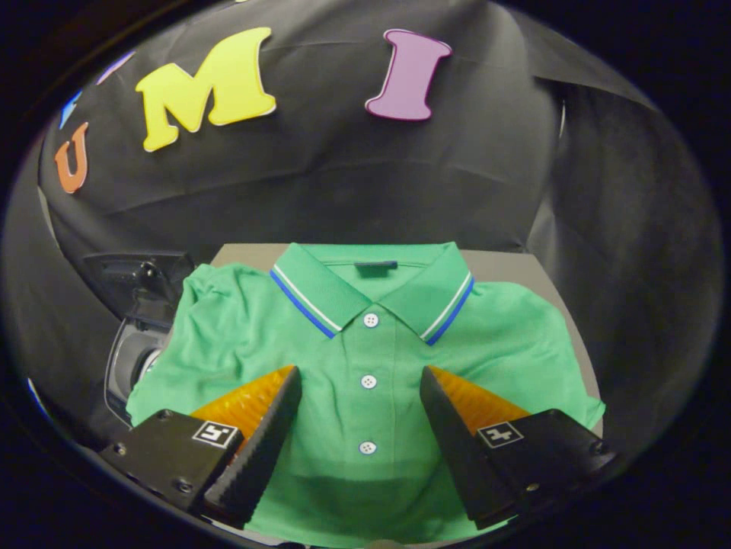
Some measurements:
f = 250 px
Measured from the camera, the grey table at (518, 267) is 10.4 inches away.
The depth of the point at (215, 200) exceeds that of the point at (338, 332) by 14.6 inches.
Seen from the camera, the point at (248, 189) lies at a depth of 21.2 inches.
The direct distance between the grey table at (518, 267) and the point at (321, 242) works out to 22.1 inches.
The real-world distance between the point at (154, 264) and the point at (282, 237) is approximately 17.1 inches.
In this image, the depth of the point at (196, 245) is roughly 25.6 inches.
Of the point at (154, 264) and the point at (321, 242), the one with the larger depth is the point at (321, 242).
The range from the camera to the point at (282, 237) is 26.8 inches.
